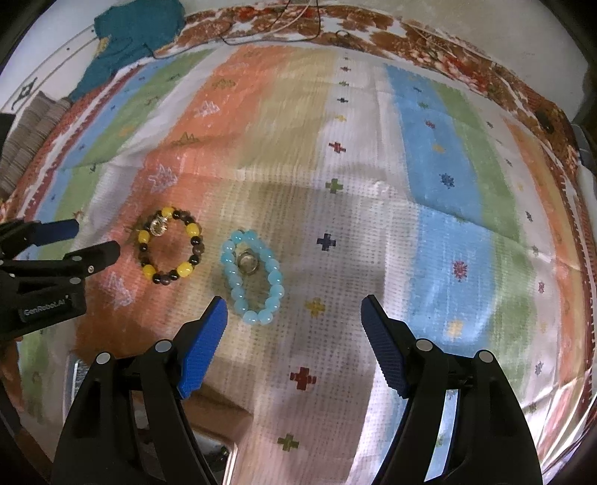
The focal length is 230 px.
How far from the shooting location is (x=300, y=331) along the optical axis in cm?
16.7

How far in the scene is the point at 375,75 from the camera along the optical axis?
321 millimetres

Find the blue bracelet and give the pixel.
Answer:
[254,276]

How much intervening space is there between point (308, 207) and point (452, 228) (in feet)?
0.500

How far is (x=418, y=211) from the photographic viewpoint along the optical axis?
20.1cm

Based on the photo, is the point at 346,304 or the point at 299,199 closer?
the point at 346,304

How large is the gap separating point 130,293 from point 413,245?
0.882 feet

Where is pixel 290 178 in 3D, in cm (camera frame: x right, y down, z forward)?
(-0.7, -6.3, 21.8)

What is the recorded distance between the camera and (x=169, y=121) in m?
0.261

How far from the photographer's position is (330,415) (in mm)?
137

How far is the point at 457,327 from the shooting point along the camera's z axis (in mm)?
167

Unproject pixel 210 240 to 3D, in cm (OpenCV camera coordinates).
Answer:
(-7.8, -0.3, 19.7)

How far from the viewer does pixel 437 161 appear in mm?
240

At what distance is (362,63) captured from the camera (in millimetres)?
340

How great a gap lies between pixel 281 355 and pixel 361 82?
0.402 m

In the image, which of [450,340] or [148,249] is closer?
[450,340]

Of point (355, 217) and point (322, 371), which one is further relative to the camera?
point (355, 217)

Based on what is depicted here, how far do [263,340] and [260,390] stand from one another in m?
0.041
